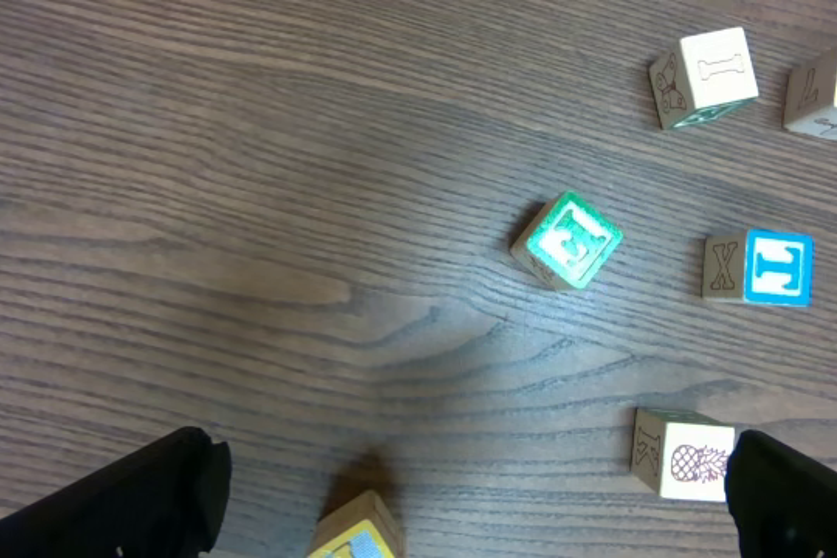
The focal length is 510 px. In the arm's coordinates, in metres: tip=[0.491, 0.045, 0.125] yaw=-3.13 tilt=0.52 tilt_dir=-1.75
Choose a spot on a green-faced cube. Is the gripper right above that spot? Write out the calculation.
Green-faced cube: pixel (568, 242)
Spot straight below the gripper: (426, 372)
Offset right in the image: about 0.055 m
Offset up in the image: about 0.055 m
Image right, in the arm's axes = (cos(yaw), sin(yaw)) = (cos(-3.13), sin(-3.13)) = (-1.000, -0.012)
Image up, in the arm's axes = (-sin(yaw), cos(yaw)) = (0.012, -1.000)
Move = offset right * image right + offset up * image up = 0.055 * (-1.000, -0.012) + 0.055 * (0.012, -1.000) = (-0.054, -0.056) m
Goal = tip + move = (0.491, 0.045) + (-0.054, -0.056) = (0.437, -0.011) m
Distance to move = sqrt((-0.054)^2 + (-0.056)^2) = 0.078 m
Lined up (within 0.02 m)? 0.078 >= 0.02, so no
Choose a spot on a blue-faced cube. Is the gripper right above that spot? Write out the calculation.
Blue-faced cube: pixel (757, 261)
Spot straight below the gripper: (426, 372)
Offset right in the image: about 0.136 m
Offset up in the image: about 0.049 m
Image right, in the arm's axes = (cos(yaw), sin(yaw)) = (cos(-3.13), sin(-3.13)) = (-1.000, -0.012)
Image up, in the arm's axes = (-sin(yaw), cos(yaw)) = (0.012, -1.000)
Move = offset right * image right + offset up * image up = 0.136 * (-1.000, -0.012) + 0.049 * (0.012, -1.000) = (-0.135, -0.051) m
Goal = tip + move = (0.491, 0.045) + (-0.135, -0.051) = (0.356, -0.006) m
Distance to move = sqrt((-0.135)^2 + (-0.051)^2) = 0.144 m
Lined up (within 0.02 m)? 0.144 >= 0.02, so no
